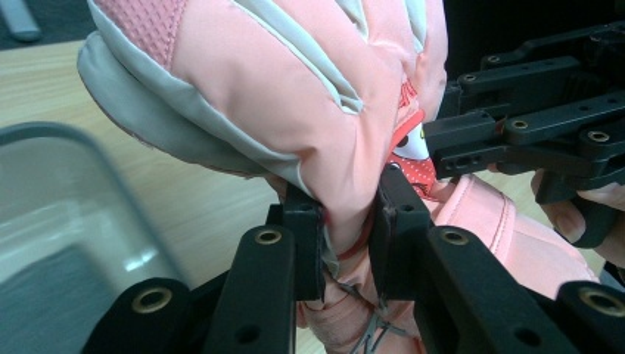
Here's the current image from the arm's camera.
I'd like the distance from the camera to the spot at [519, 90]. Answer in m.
Roughly 0.15 meters from the viewpoint.
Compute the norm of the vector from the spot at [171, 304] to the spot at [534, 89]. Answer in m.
roughly 0.17 meters
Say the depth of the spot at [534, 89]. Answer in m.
Close to 0.14 meters.
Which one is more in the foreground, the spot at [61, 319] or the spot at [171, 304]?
The spot at [171, 304], it seems.
